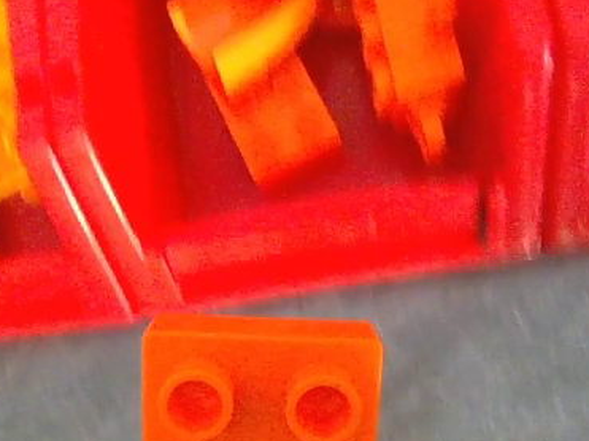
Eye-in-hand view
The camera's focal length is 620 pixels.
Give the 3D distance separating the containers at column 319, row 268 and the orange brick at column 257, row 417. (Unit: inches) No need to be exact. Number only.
4
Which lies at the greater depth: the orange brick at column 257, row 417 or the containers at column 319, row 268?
containers
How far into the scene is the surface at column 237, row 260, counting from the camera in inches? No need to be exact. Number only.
7
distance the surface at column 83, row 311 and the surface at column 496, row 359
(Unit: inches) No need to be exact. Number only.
5
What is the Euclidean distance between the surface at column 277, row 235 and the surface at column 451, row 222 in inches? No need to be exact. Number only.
2
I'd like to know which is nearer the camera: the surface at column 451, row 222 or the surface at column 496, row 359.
surface at column 451, row 222
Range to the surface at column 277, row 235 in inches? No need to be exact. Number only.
7
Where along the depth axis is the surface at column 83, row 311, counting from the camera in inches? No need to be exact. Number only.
7
